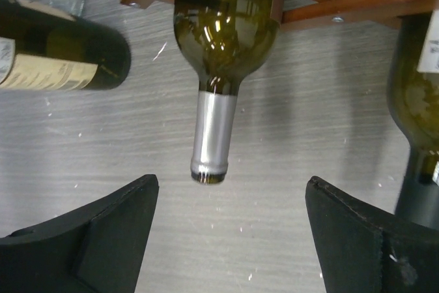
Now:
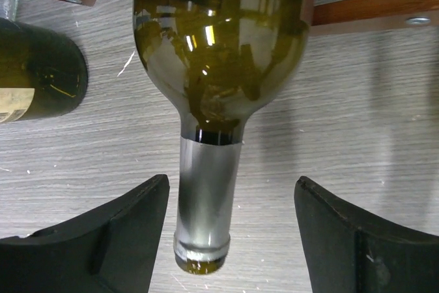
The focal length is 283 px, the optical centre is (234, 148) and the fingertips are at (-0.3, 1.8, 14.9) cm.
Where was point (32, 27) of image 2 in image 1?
[95, 23]
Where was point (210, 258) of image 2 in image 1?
[214, 171]
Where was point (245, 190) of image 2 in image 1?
[244, 147]
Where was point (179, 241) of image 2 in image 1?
[194, 159]
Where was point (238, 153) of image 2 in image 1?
[235, 103]
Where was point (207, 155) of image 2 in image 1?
[215, 100]
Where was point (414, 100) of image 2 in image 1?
[367, 78]
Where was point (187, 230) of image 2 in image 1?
[199, 151]
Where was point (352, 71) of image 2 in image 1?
[322, 57]
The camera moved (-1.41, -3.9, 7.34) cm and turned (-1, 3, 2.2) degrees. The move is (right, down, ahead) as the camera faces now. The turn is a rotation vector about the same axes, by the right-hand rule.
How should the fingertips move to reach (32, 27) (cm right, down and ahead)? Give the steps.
Same point in image 1: (95, 23)
Lens distortion: small
Without the rotation = (95, 23) rotated by (1, -3, -2.2) degrees = (70, 19)
Disparity in x = 70 - 32 = 38 px
Pixels from centre = 70 - 234 = -164 px
Depth = (focal length × move right - pixels from centre × move ahead) / disparity = (283 × (-1.41) - (-164) × 7.34) / 38 = (-399.03 - (-1203.76)) / 38 = 804.73 / 38 = 21.2 cm
Right of the camera ≈ -15.4 cm
Down from the camera ≈ -9.1 cm
From the fingertips = (right, down, depth) - fingertips = (-15.4, -9.1, 21.2) - (-0.3, 1.8, 14.9) = (-15.1, -10.9, 6.3) cm
Is that point where the fingertips would close? no
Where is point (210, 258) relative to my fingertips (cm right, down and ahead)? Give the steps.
Same point in image 1: (214, 171)
Lens distortion: small
Without the rotation = (214, 171) rotated by (1, -3, -2.2) degrees = (200, 167)
Disparity in y = 167 - 258 = -91 px
Pixels from centre = 167 - 148 = 19 px
Depth = (focal length × move down - pixels from centre × move ahead) / disparity = (283 × (-3.9) - 19 × 7.34) / (-91) = (-1103.7 - 139.46) / (-91) = -1243.16 / (-91) = 13.7 cm
Right of the camera = (x - centre x) × depth / focal length = (210 - 234) × 13.7 / 283 = -1.2 cm
Down from the camera = (y - centre y) × depth / focal length = (258 - 148) × 13.7 / 283 = 5.3 cm
From the fingertips = (right, down, depth) - fingertips = (-1.2, 5.3, 13.7) - (-0.3, 1.8, 14.9) = (-0.9, 3.5, -1.2) cm
Is that point where the fingertips would close? maybe
